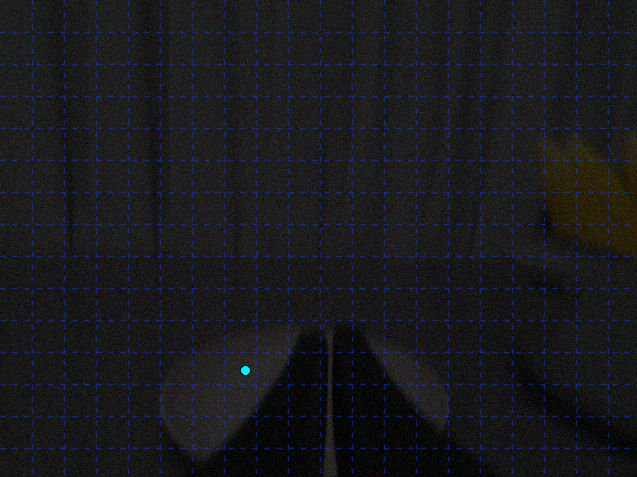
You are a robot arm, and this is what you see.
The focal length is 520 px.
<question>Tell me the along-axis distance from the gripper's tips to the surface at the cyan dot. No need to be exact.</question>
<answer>Approximately 25 centimeters</answer>
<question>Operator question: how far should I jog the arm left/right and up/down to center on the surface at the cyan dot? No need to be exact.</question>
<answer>Left by 6 centimeters, down by 19 centimeters</answer>
